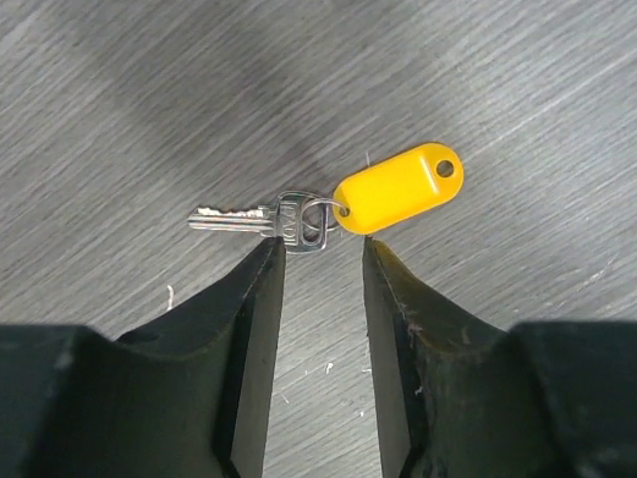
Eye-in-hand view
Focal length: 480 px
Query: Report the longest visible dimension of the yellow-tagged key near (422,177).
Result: 49 millimetres
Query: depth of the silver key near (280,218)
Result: 182 millimetres
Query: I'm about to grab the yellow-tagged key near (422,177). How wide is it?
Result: 22 millimetres
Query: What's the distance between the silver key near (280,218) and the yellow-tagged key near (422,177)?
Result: 55 millimetres
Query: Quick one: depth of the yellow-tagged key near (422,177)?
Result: 173 millimetres
